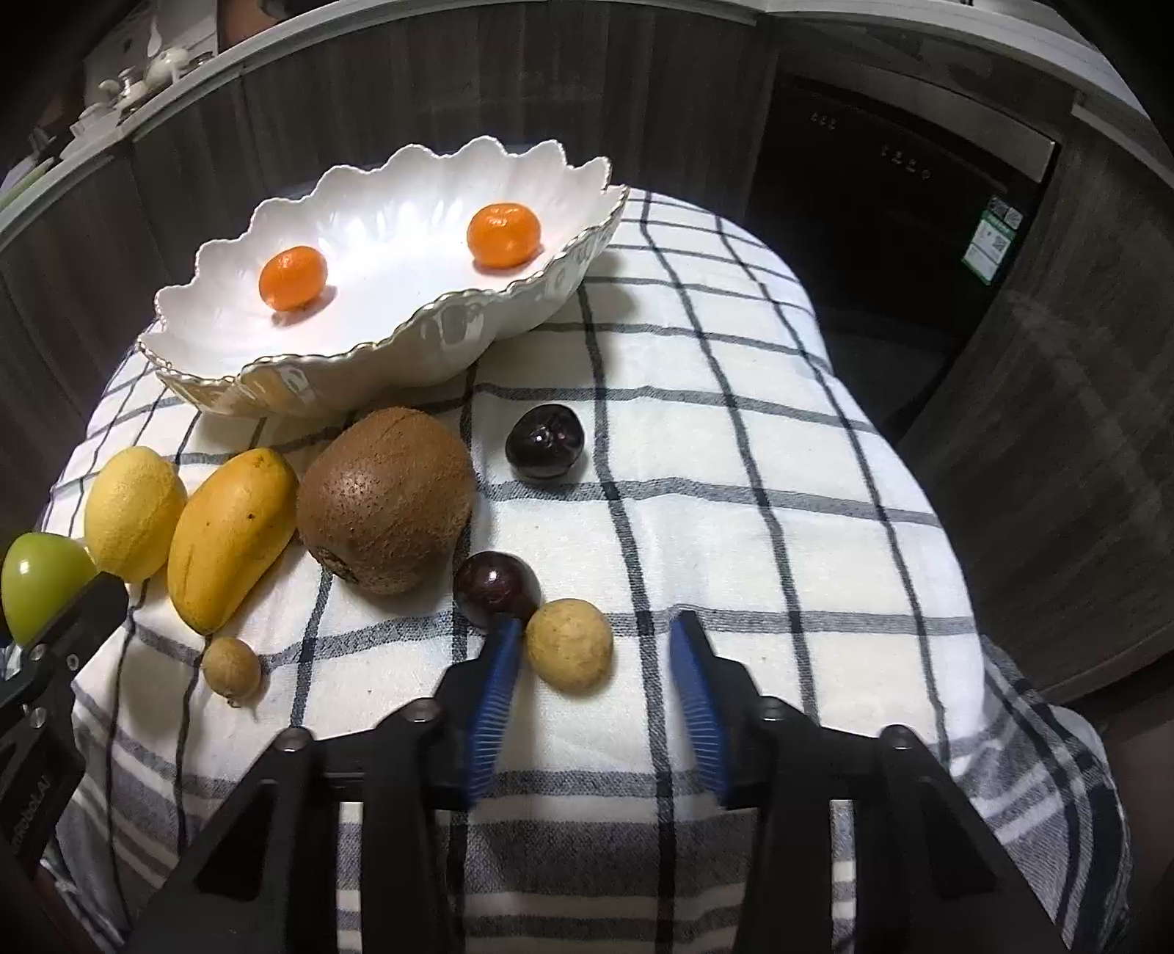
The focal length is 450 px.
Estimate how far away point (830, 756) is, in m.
0.07
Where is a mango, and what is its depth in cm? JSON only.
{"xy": [228, 540], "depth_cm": 12.0}
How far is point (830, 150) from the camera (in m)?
0.43
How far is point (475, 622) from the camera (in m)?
0.13
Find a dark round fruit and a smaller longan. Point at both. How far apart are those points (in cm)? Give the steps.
Dark round fruit: pixel (496, 588), depth ≈ 12.8 cm
Smaller longan: pixel (232, 666), depth ≈ 10.6 cm
Offset in the image plane ≈ 9.5 cm
Depth offset = 12.8 − 10.6 = 2.2 cm
Straight-line distance = √(offset in the image plane² + depth offset²) = √(9.5² + 2.2²) = 9.8 cm
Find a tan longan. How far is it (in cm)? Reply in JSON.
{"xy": [569, 644], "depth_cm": 12.0}
